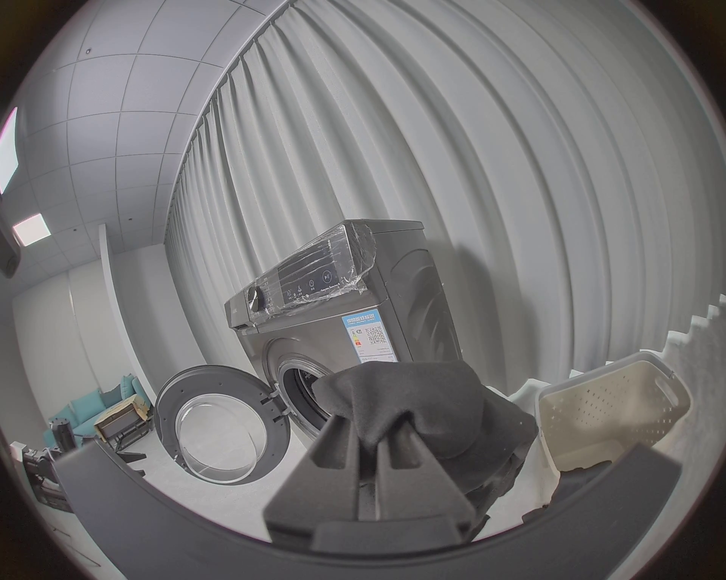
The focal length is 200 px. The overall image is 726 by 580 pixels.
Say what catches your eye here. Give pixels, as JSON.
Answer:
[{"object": "cream laundry basket", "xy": [613, 411]}]

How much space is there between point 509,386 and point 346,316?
87.3 cm

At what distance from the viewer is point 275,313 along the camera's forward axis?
0.400 m

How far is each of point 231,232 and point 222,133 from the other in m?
0.886

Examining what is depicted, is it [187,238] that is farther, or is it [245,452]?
[187,238]

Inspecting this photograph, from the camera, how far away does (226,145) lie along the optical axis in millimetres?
1136

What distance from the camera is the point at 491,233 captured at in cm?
61.1

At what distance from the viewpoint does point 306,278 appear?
1.037 ft

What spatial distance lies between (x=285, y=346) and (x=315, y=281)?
243mm

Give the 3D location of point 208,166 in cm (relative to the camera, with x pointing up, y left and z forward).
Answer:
(113.1, 142.7, 132.8)

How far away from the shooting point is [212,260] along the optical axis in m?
1.630

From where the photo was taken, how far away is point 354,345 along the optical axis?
12.30 inches

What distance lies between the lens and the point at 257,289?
1.334ft

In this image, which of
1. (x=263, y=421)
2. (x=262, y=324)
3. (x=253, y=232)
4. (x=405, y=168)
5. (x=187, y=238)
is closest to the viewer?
(x=262, y=324)

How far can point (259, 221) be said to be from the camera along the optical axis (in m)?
1.145

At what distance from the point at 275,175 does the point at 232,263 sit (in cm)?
81.9

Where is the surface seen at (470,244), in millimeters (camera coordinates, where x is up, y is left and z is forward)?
(162, -387, 654)

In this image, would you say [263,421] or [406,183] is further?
[406,183]
